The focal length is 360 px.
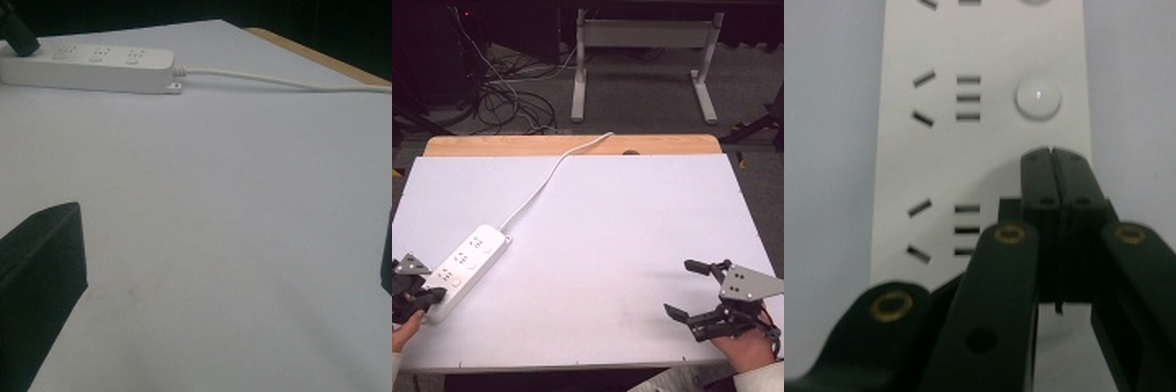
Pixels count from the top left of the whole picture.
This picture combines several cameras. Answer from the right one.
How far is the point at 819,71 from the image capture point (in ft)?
0.52

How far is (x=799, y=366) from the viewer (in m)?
0.14

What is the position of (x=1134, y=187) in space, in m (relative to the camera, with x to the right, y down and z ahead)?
(0.062, -0.004, 0.136)

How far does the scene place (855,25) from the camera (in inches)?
6.28

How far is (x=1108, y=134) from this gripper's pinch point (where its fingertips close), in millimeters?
50

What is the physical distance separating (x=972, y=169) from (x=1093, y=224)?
0.05 meters

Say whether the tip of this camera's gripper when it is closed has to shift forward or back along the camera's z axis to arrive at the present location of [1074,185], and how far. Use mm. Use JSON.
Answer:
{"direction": "back", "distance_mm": 26}

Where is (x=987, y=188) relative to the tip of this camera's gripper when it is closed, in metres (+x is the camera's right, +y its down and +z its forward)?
(-0.022, -0.004, 0.003)

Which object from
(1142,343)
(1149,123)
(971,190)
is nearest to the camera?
(1142,343)

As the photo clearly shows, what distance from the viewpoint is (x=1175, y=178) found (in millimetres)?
134

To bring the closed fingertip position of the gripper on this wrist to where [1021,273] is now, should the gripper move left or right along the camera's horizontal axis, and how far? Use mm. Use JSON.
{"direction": "left", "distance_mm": 17}

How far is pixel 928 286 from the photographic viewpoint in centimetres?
11.0

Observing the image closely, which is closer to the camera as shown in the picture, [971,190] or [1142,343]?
[1142,343]

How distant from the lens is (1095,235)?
7.7 centimetres

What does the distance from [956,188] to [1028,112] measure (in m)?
0.03

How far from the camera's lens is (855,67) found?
15.6 cm

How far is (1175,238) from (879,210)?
4.29 inches

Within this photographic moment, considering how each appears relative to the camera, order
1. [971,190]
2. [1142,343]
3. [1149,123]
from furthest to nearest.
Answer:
[1149,123]
[971,190]
[1142,343]

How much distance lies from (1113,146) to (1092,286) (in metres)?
0.08

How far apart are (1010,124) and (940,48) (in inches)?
1.42

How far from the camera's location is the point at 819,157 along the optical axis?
0.493ft

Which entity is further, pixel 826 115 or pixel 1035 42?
pixel 826 115

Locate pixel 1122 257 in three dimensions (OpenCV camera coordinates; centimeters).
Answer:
(2.8, 1.2, 6.6)

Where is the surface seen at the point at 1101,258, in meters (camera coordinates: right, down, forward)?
(0.026, 0.013, 0.073)

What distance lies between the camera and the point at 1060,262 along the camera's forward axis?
0.265ft

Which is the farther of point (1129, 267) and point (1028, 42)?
point (1028, 42)
